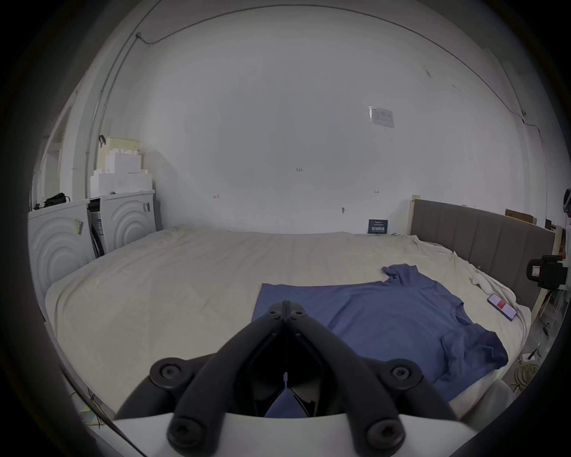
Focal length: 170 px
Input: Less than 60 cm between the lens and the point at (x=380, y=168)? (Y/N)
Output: N
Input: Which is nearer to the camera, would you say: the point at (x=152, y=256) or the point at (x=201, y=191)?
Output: point at (x=152, y=256)
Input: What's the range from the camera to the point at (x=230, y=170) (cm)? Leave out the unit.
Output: 118.4
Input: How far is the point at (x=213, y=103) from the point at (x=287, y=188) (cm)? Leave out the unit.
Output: 96.3
